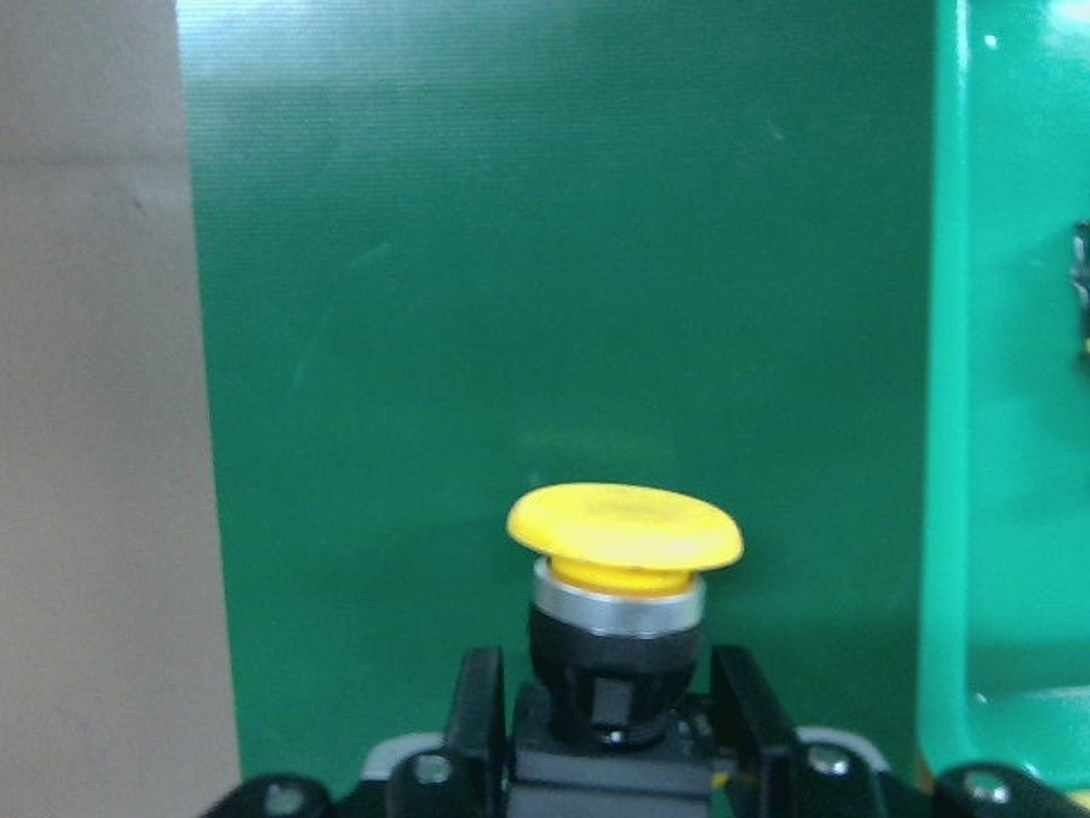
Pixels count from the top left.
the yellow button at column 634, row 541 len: 43 mm
